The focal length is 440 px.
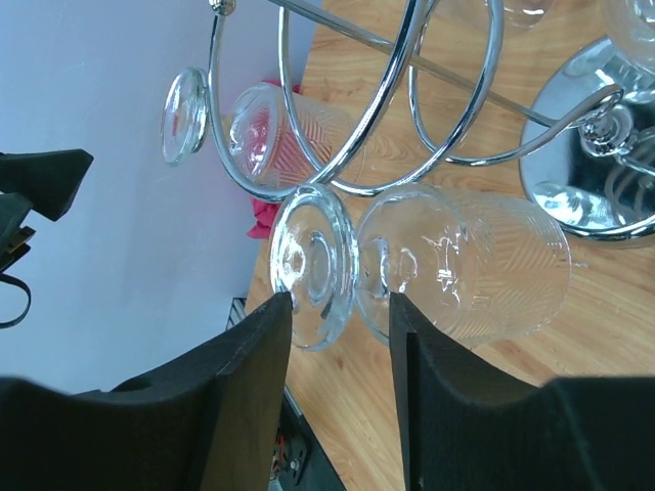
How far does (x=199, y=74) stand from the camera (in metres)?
0.232

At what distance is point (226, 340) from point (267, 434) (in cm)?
2.6

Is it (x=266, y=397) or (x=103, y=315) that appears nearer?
(x=266, y=397)

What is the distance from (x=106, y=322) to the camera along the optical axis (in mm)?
825

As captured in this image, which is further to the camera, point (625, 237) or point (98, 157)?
point (98, 157)

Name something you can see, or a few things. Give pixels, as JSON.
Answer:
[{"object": "ribbed wine glass", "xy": [470, 267]}]

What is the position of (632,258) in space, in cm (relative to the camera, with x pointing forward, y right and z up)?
(26.9, 19.7, -0.8)

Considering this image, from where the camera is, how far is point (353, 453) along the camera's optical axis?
50.9 centimetres

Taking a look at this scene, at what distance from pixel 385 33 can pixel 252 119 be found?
361 millimetres

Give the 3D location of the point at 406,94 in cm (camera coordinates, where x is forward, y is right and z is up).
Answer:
(49.2, 9.1, 17.1)

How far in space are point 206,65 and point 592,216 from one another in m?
0.647

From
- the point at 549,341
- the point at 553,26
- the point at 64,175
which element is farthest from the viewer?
the point at 64,175

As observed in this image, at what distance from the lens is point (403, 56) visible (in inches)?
4.77

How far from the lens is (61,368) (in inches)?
32.30

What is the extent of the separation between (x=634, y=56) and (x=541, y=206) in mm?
148

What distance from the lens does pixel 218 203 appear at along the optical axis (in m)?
0.827

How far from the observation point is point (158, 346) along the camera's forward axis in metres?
0.886

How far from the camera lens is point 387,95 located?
0.419ft
